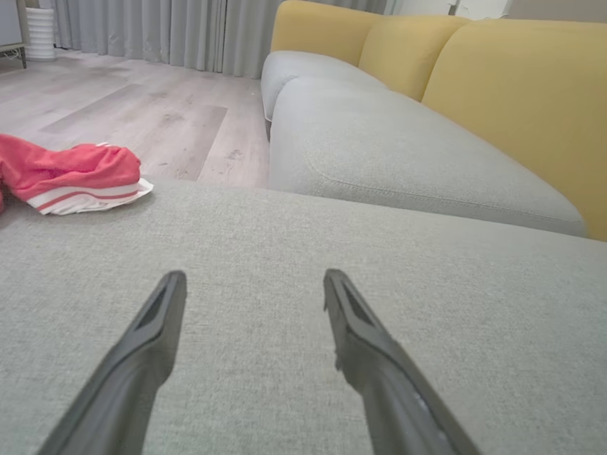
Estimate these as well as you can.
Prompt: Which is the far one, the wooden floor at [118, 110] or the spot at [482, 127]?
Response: The wooden floor at [118, 110], by depth.

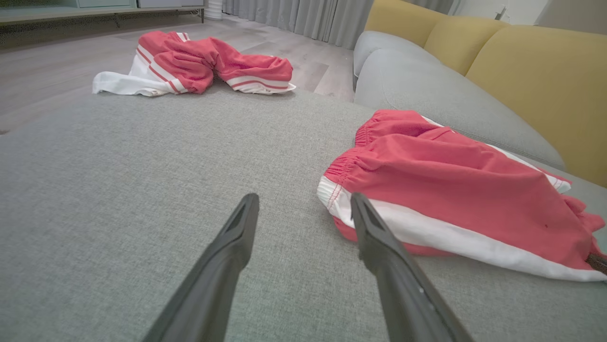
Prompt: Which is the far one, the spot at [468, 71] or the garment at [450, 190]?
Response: The spot at [468, 71], by depth.

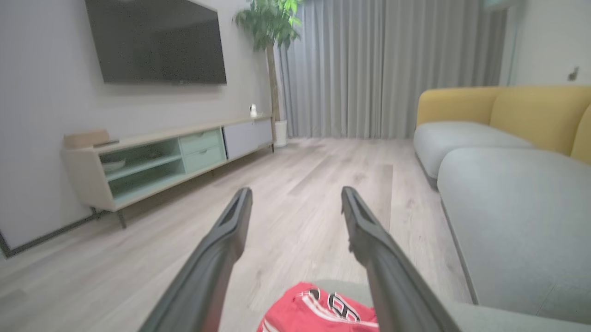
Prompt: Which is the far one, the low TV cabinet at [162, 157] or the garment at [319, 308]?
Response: The low TV cabinet, by depth.

